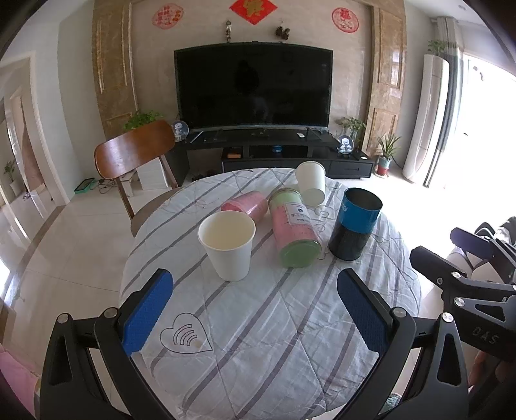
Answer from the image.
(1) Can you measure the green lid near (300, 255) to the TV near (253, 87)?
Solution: 170.3 cm.
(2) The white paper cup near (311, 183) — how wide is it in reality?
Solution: 6.2 cm.
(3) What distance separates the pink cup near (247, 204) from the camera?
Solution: 34.8 cm.
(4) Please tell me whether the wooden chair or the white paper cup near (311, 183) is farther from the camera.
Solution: The wooden chair.
